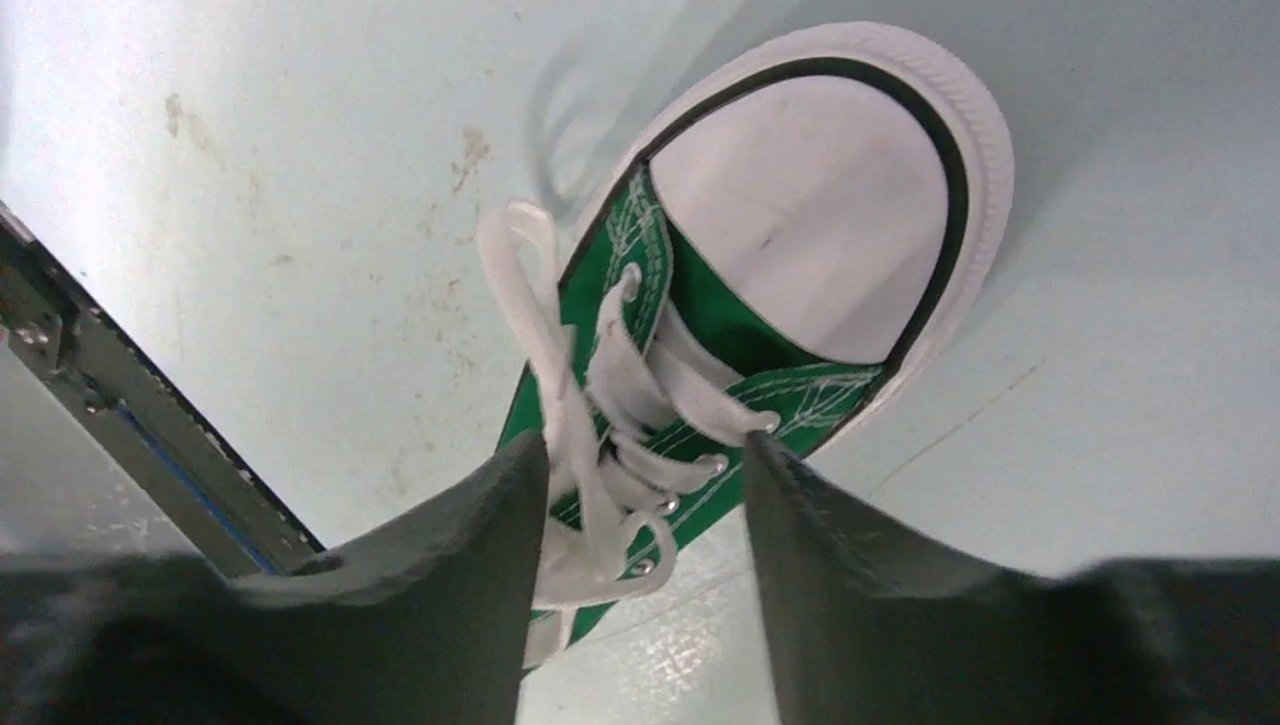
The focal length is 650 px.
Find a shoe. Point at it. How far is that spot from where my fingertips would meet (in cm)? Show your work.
Where the fingertips would meet: pixel (642, 441), depth ≈ 14.9 cm
Shoe: pixel (761, 293), depth ≈ 14.2 cm
Ahead = object depth - fingertip depth = 14.2 - 14.9 = -0.7 cm
Right of the fingertips ≈ 2.6 cm
Down from the fingertips ≈ -3.3 cm
Distance = sqrt(ahead^2 + right^2 + down^2) = sqrt((-0.7)^2 + 2.6^2 + (-3.3)^2) = 4.3 cm
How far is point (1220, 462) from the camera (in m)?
0.157
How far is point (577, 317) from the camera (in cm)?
17.5
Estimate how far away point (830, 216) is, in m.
0.130
